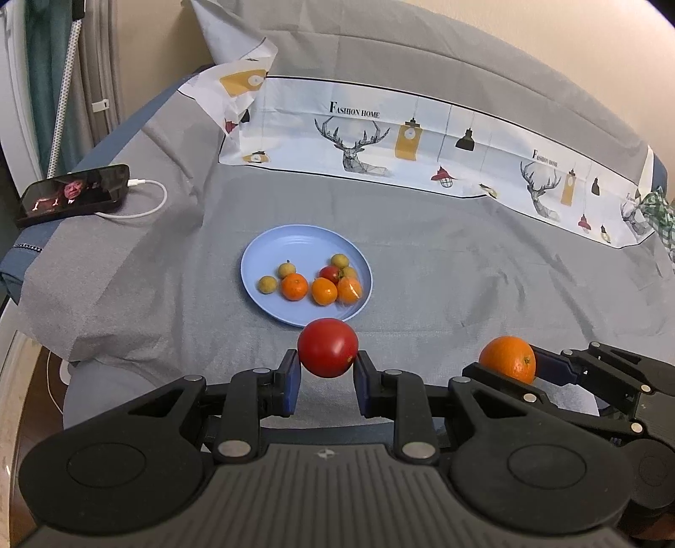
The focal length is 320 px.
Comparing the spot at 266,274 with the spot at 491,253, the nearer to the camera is the spot at 266,274.
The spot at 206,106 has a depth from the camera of 50.8 centimeters.
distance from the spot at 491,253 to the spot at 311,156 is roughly 46.9 centimeters
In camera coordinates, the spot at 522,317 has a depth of 50.5 centimeters.
